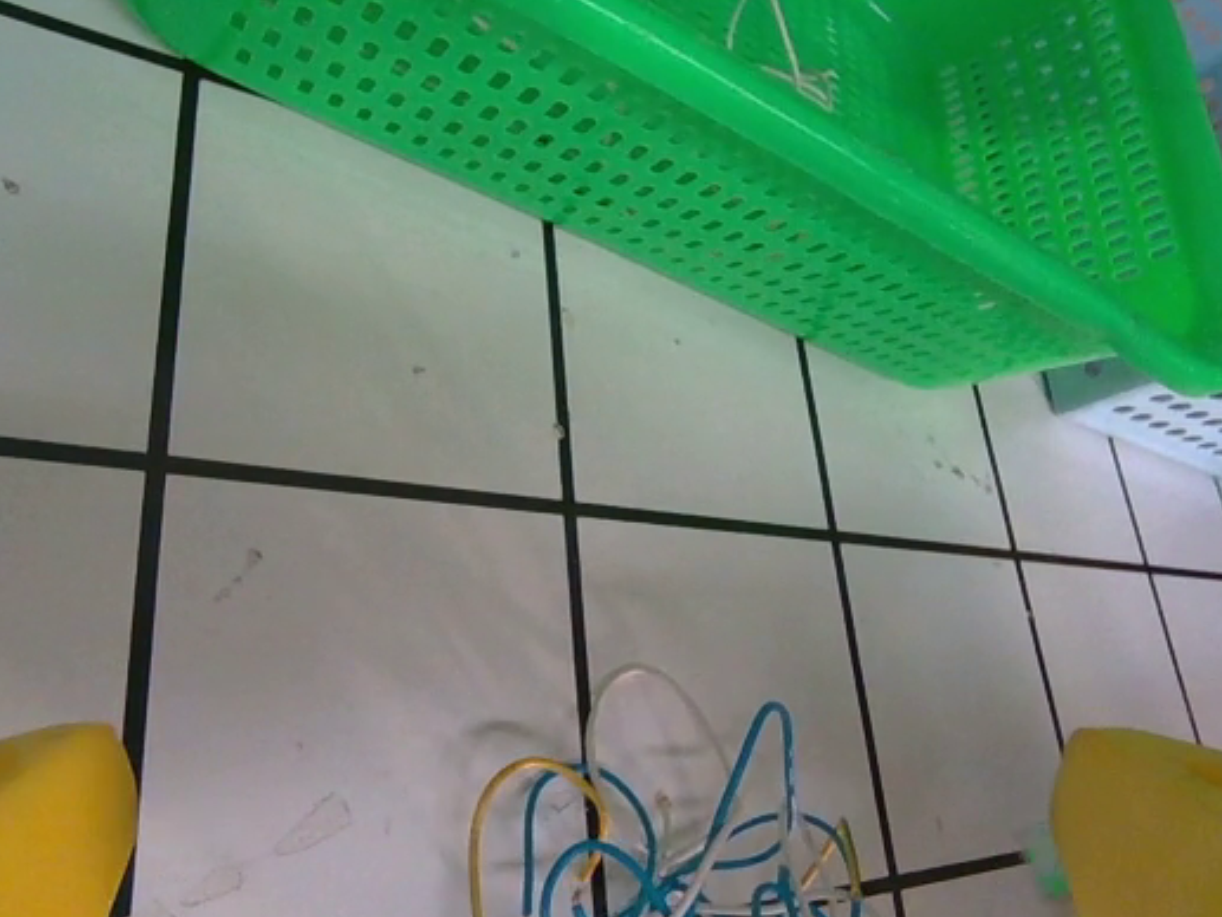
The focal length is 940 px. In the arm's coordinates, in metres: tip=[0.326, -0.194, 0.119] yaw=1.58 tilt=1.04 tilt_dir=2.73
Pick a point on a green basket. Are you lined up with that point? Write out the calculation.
Green basket: pixel (894, 109)
Where the gripper would land if lowered straight down: (253, 820)
Gap right in the picture ≈ 0.226 m
Gap up in the picture ≈ 0.287 m
Picture right, in the arm's axes = (cos(yaw), sin(yaw)) = (cos(1.58), sin(1.58)) = (-0.009, 1.000)
Picture up, in the arm's axes = (-sin(yaw), cos(yaw)) = (-1.000, -0.009)
Move = gap right × picture right + gap up × picture up = 0.226 × (-0.009, 1.000) + 0.287 × (-1.000, -0.009) = (-0.289, 0.223) m
Target = tip + move = (0.326, -0.194) + (-0.289, 0.223) = (0.037, 0.029) m
Length of the move = √((-0.289)² + 0.223²) = 0.365 m
Lined up (within 0.02 m)? 0.365 ≥ 0.02, so no
